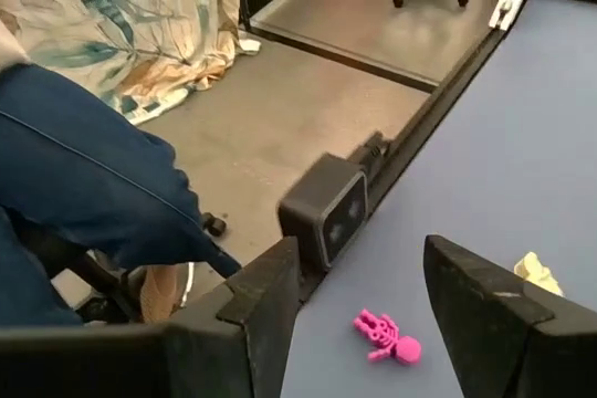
### To center the pink skeleton on the gripper's axis, what sideways and vertical motion is required? In centimetres, please. Just the number. Positive means left and down.
-1, 7

### Question for the scene: gripper goes 3 centimeters ahead in its facing direction — is the pink skeleton still beyond it? Reply YES or NO.
YES

